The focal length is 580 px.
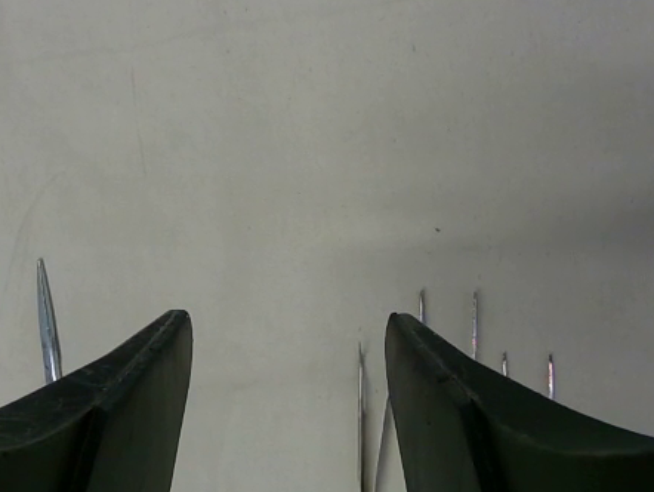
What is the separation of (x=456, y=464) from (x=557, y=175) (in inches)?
5.95

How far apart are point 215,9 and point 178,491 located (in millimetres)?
227

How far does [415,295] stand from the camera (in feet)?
0.766

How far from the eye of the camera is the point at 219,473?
10.91 inches

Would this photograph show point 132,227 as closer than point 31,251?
Yes

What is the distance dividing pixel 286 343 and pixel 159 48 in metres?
0.139

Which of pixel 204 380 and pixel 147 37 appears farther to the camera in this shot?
pixel 204 380

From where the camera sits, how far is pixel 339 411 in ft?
0.828

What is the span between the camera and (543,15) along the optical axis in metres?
0.202

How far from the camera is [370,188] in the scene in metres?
0.231

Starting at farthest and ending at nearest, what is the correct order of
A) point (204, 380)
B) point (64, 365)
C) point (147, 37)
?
point (64, 365) → point (204, 380) → point (147, 37)

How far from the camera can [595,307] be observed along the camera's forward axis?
21.5cm

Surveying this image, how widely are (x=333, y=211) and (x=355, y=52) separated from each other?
0.062 meters

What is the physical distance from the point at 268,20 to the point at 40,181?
0.140 metres

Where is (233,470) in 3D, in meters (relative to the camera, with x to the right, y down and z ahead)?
(-0.045, 0.106, 0.274)

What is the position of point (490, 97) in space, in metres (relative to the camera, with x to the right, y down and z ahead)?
(0.058, -0.053, 0.212)

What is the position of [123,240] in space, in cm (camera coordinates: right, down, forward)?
(-9.6, -0.2, 27.0)

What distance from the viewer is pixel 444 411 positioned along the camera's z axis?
9.0cm

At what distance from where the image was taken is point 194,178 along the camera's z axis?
0.253m

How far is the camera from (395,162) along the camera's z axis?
0.226 m

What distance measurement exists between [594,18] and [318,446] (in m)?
0.198

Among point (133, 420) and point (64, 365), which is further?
point (64, 365)

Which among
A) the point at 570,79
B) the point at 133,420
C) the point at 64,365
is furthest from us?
the point at 64,365
